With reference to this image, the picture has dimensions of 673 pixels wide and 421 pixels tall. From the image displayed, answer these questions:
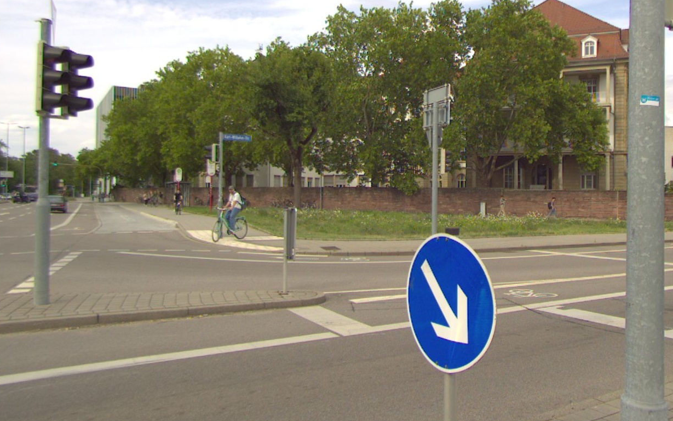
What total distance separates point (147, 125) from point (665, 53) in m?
68.1

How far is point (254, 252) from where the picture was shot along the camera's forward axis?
48.8ft

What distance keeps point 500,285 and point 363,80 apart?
38.5 m

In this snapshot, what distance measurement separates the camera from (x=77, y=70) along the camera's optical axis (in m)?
7.34

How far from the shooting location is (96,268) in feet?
36.7

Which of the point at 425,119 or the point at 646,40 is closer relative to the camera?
the point at 646,40

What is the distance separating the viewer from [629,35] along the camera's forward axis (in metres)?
2.73

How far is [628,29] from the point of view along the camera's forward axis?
9.06 feet

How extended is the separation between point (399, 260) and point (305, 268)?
2905mm

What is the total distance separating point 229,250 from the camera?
15.1 meters

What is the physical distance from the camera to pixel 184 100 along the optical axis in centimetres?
6146

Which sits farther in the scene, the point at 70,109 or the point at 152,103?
the point at 152,103

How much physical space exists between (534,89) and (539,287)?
34394 mm

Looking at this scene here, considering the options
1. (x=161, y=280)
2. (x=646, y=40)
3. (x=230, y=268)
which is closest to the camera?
(x=646, y=40)

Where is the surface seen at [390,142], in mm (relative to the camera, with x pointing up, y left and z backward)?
(5944, -4991, -48486)

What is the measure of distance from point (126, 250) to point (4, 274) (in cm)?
412

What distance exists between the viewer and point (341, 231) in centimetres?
1963

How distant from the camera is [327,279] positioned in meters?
10.1

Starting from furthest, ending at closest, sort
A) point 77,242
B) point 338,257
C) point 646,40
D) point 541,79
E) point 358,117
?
point 358,117 → point 541,79 → point 77,242 → point 338,257 → point 646,40

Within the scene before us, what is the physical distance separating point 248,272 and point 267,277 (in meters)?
0.81

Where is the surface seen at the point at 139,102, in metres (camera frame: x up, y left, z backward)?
(13.08, 24.27, -70.93)

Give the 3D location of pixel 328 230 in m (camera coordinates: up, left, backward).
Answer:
(-0.69, 0.25, -19.67)
